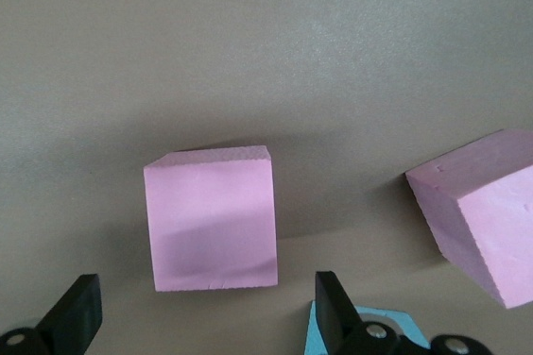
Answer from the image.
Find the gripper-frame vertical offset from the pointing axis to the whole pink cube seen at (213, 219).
up 0.024 meters
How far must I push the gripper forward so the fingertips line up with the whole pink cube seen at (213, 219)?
roughly 0.009 meters
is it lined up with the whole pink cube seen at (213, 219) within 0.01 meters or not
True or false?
false
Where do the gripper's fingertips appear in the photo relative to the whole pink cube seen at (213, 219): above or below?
below
